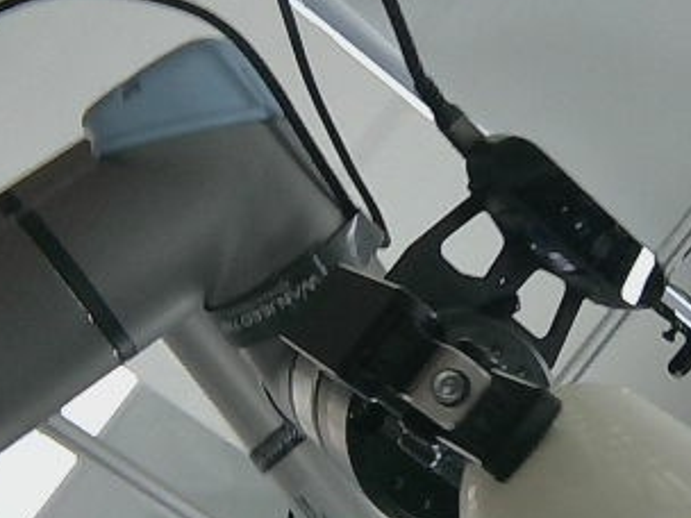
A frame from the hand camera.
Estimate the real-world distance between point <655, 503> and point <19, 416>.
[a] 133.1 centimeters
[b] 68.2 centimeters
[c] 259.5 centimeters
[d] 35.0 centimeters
d
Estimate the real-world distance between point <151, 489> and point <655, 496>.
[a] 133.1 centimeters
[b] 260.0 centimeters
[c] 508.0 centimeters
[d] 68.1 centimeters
a
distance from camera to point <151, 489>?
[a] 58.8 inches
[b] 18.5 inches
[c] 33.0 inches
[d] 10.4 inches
a
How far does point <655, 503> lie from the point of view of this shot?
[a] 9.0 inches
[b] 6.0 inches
a
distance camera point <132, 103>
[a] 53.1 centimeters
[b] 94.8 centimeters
a
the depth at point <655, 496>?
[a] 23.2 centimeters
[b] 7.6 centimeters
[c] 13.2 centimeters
a
